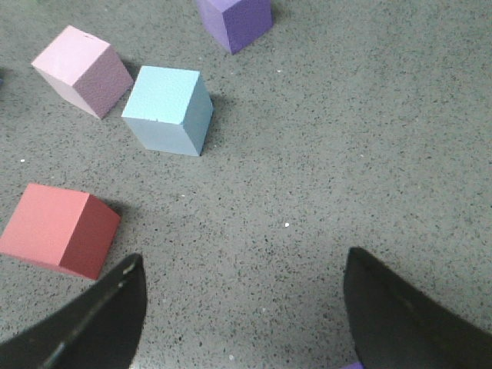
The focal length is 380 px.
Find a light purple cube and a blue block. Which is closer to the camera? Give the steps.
Light purple cube: at (236, 22), depth ≈ 40.5 cm
Blue block: at (167, 111), depth ≈ 33.7 cm
Comparison: 33.7 < 40.5
Closer: blue block
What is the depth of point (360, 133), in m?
0.371
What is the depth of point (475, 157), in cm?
34.5
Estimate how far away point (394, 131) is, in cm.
36.7
